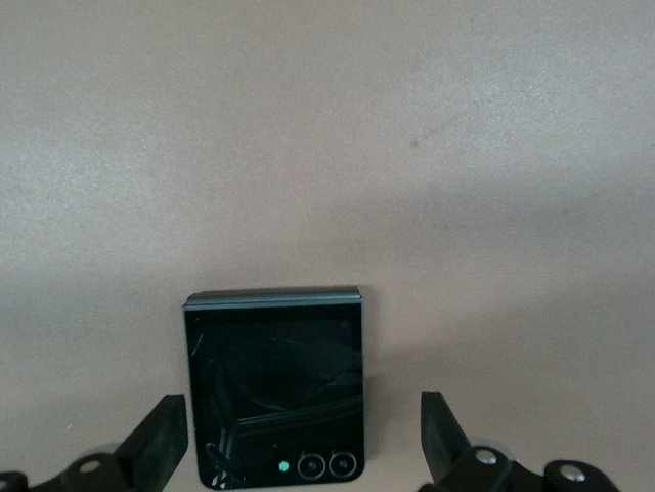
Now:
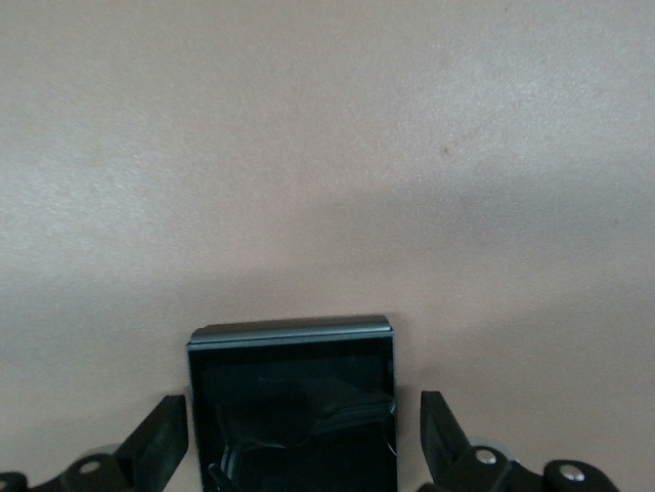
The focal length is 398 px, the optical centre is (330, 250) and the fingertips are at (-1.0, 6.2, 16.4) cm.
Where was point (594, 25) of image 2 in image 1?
[549, 36]
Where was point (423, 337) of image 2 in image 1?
[392, 308]
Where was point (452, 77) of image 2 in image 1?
[423, 78]
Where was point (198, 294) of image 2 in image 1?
[194, 264]
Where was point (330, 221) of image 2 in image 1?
[312, 203]
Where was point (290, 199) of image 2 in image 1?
[277, 182]
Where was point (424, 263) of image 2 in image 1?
[394, 242]
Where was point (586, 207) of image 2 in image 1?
[539, 197]
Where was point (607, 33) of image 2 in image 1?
[560, 43]
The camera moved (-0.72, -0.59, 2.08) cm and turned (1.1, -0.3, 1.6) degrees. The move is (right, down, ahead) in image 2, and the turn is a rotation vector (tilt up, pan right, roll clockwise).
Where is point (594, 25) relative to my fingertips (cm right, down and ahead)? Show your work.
Same point in image 1: (549, 36)
Lens distortion: small
Corrected for the turn = (549, 36) rotated by (-1.1, 0.3, -1.6) degrees = (544, 39)
Disparity in x = 544 − 594 = -50 px
Pixels from centre = 544 − 330 = 214 px
Depth = (focal length × move right − pixels from centre × move ahead) ÷ disparity = (398 × (-0.72) − 214 × 2.08) ÷ (-50) = (-286.56 − 445.12) ÷ (-50) = -731.68 ÷ (-50) = 14.6 cm
Right of the camera = (x − centre x) × depth ÷ focal length = (594 − 330) × 14.6 ÷ 398 = 9.7 cm
Down from the camera = (y − centre y) × depth ÷ focal length = (25 − 250) × 14.6 ÷ 398 = -8.3 cm
From the fingertips = (right, down, depth) − fingertips = (9.7, -8.3, 14.6) − (-1.0, 6.2, 16.4) = (10.7, -14.5, -1.8) cm
Would the fingertips close on that exact spot? no
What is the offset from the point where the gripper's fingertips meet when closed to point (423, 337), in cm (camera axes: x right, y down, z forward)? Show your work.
Same point in image 1: (392, 308)
Lens distortion: small
Corrected for the turn = (392, 308) rotated by (-1.1, 0.3, -1.6) degrees = (396, 314)
Disparity in x = 396 − 423 = -27 px
Pixels from centre = 396 − 330 = 66 px
Depth = (focal length × move right − pixels from centre × move ahead) ÷ disparity = (398 × (-0.72) − 66 × 2.08) ÷ (-27) = (-286.56 − 137.28) ÷ (-27) = -423.84 ÷ (-27) = 15.7 cm
Right of the camera = (x − centre x) × depth ÷ focal length = (423 − 330) × 15.7 ÷ 398 = 3.7 cm
Down from the camera = (y − centre y) × depth ÷ focal length = (337 − 250) × 15.7 ÷ 398 = 3.4 cm
From the fingertips = (right, down, depth) − fingertips = (3.7, 3.4, 15.7) − (-1.0, 6.2, 16.4) = (4.7, -2.8, -0.7) cm
Would the fingertips close on that exact spot? no
